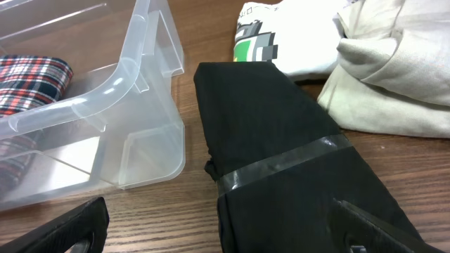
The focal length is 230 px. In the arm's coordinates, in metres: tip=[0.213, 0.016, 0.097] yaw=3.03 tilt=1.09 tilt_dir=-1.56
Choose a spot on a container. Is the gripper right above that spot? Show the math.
Container: pixel (111, 129)
Going straight down, the gripper lands at: (246, 240)
Gap right in the image: about -0.099 m
Gap up in the image: about 0.076 m
Image right, in the arm's axes = (cos(yaw), sin(yaw)) = (cos(3.03), sin(3.03)) = (-0.994, 0.111)
Image up, in the arm's axes = (-sin(yaw), cos(yaw)) = (-0.111, -0.994)
Move = gap right * image right + gap up * image up = -0.099 * (-0.994, 0.111) + 0.076 * (-0.111, -0.994) = (0.090, -0.087) m
New position = tip + move = (0.213, 0.016) + (0.090, -0.087) = (0.303, -0.071) m
Distance to move = sqrt(0.090^2 + (-0.087)^2) = 0.125 m
Lined up (within 0.02 m)? 0.125 >= 0.02, so no
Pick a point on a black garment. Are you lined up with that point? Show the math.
Black garment: pixel (263, 119)
Going straight down, the gripper lands at: (246, 240)
Gap right in the image: about 0.020 m
Gap up in the image: about 0.085 m
Image right, in the arm's axes = (cos(yaw), sin(yaw)) = (cos(3.03), sin(3.03)) = (-0.994, 0.111)
Image up, in the arm's axes = (-sin(yaw), cos(yaw)) = (-0.111, -0.994)
Move = gap right * image right + gap up * image up = 0.020 * (-0.994, 0.111) + 0.085 * (-0.111, -0.994) = (-0.029, -0.082) m
New position = tip + move = (0.213, 0.016) + (-0.029, -0.082) = (0.184, -0.066) m
Distance to move = sqrt((-0.029)^2 + (-0.082)^2) = 0.087 m
Lined up (within 0.02 m)? 0.087 >= 0.02, so no
